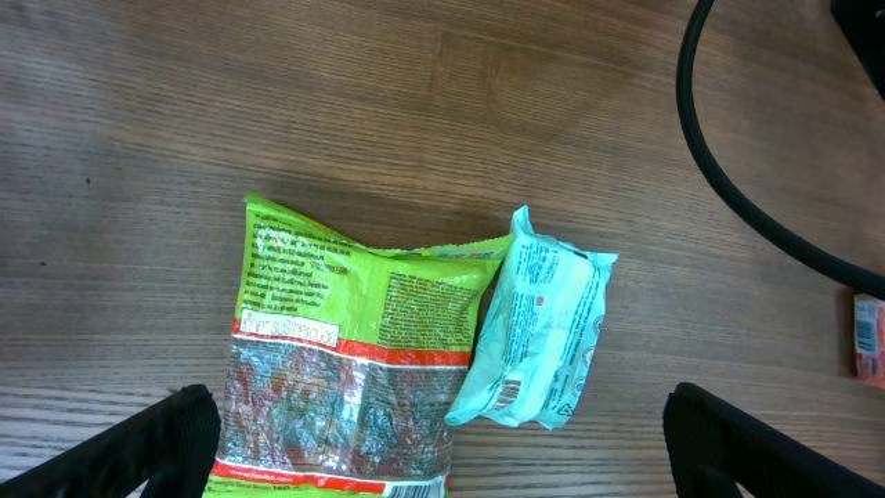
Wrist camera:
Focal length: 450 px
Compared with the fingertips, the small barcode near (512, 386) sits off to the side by 3.8cm to the right.
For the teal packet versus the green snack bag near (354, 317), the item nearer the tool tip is the green snack bag.
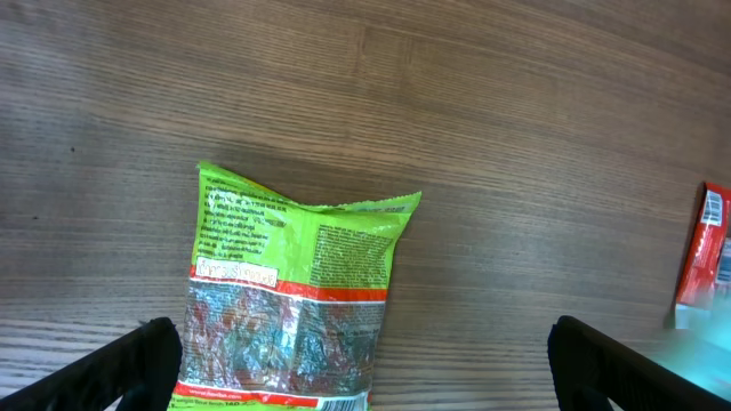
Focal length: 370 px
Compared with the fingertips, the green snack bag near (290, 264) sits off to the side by 4.7cm to the left.
